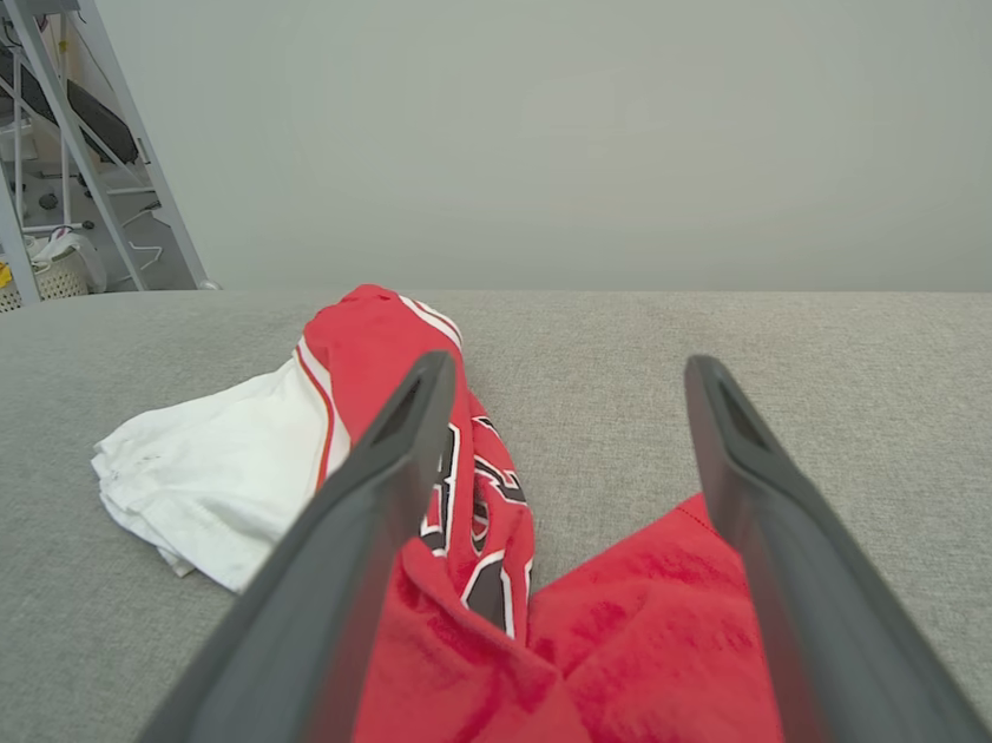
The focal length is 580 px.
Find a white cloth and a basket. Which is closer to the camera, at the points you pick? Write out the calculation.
White cloth: at (205, 467), depth ≈ 26.8 cm
Basket: at (59, 273), depth ≈ 125.0 cm
Compare the depths: 26.8 < 125.0
Answer: white cloth
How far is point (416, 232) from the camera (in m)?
0.678
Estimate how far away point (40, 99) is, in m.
1.899
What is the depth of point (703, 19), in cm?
49.8
